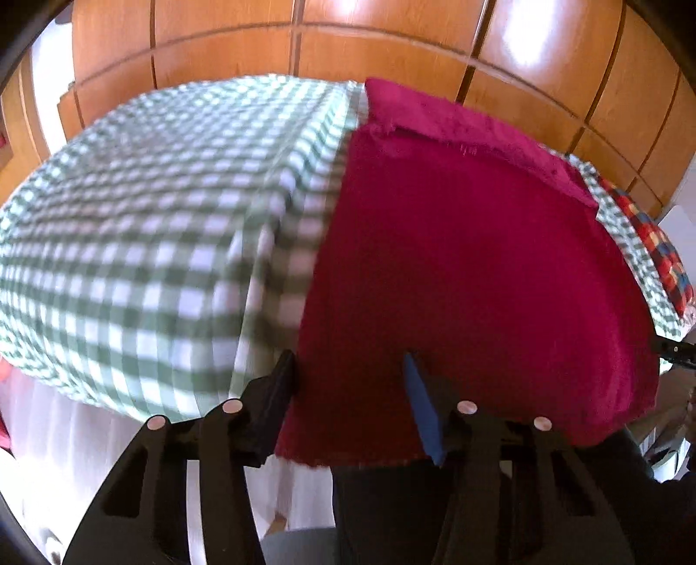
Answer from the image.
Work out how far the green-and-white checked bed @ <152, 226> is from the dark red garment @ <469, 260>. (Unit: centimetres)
The distance separating the green-and-white checked bed @ <152, 226> and the dark red garment @ <469, 260> is roughly 21.6 centimetres.
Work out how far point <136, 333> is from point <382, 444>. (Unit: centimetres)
The distance separating point <136, 333> and point <382, 444> is roughly 13.7 centimetres.
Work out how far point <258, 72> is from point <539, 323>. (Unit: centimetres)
The distance separating point <258, 72> and point <539, 323> is roughly 68.2 centimetres.
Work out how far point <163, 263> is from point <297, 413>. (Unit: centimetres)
The distance separating point <163, 263> and point <297, 413> is roughly 11.5 centimetres.
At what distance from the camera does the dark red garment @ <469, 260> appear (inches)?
The z-distance from the camera to the dark red garment @ <469, 260> is 6.2 inches.
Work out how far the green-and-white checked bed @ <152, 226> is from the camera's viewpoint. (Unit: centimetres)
The green-and-white checked bed @ <152, 226> has a depth from the camera of 14.7 centimetres.
